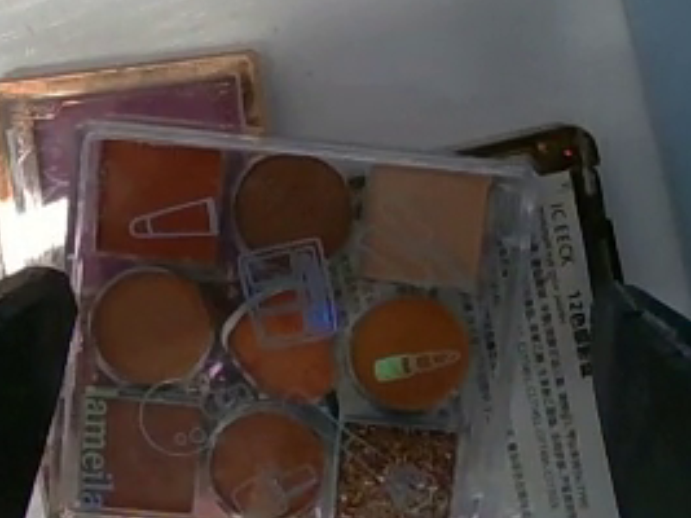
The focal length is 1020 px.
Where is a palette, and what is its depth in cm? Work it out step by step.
Pixel: (293, 384)
Endpoints: (82, 324), (512, 368)
Size in pixels = sqrt((512 - 82)^2 + (368 - 324)^2) = 432 px
Actual size ≈ 6.9 cm
Distance = focal length * actual size / size in pixels = 1020 * 6.9 / 432 = 16.3 cm
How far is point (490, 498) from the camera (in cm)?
17.0
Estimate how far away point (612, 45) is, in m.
0.172
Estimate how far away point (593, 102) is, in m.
0.173
